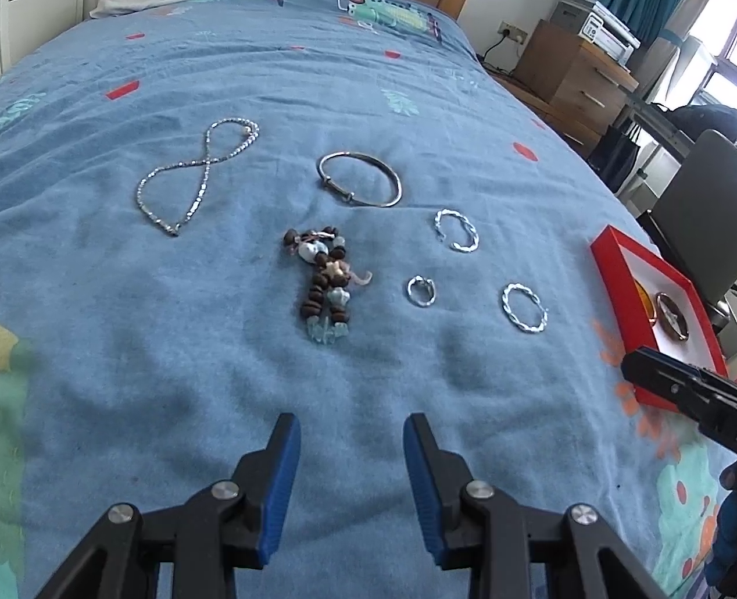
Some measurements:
The spot at (656, 292) closer than the spot at (475, 559)? Answer: No.
What's the camera depth reading for the spot at (374, 552), in inches? Leave out the unit. Answer: 5
Please determine how far apart the spot at (374, 552) and the spot at (228, 554) are. I need it in inches. Leave out the unit. Answer: 4
What is the depth value of the spot at (299, 321), in inches? Leave out the unit. Answer: 7
whether the spot at (170, 175) is farther from the viewer than the spot at (228, 554) Answer: Yes.
